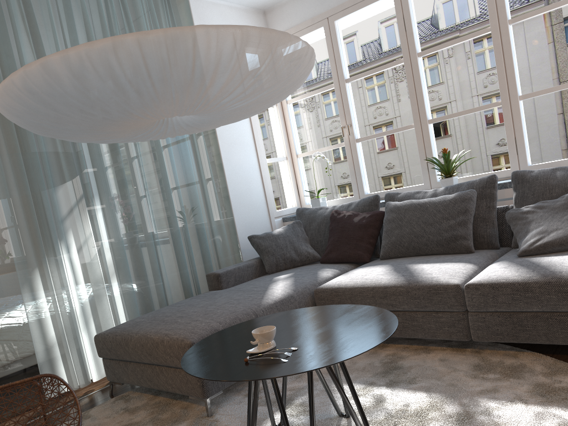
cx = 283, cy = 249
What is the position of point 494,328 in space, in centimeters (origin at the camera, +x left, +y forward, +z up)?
(-104, 241, -39)

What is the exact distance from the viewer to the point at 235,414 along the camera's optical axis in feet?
7.89

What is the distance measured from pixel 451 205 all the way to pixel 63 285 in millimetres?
2533

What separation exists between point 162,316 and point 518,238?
2140 mm

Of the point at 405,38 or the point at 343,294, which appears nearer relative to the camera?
the point at 343,294

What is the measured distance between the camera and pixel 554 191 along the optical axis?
9.44ft

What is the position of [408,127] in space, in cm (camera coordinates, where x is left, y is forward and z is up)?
(-104, 409, 102)

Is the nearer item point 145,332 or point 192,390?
point 192,390

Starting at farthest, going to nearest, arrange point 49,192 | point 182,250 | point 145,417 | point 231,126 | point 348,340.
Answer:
point 231,126 > point 182,250 > point 49,192 > point 145,417 > point 348,340

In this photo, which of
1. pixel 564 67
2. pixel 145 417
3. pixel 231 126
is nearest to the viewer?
pixel 145 417

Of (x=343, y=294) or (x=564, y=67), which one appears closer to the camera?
(x=343, y=294)

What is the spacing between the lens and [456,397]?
2131 millimetres

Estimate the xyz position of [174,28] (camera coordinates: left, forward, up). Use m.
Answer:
(0.37, 1.67, 0.75)

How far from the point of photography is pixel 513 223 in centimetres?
291

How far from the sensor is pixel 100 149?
3.35 m

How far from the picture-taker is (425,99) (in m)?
20.1

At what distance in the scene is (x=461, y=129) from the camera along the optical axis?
187 ft

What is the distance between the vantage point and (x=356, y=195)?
452 cm

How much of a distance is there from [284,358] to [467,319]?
1274 millimetres

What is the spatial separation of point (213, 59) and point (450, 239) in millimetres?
1975

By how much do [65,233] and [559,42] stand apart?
57.7 metres

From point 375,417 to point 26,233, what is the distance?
2.27 metres

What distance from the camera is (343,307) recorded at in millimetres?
2198
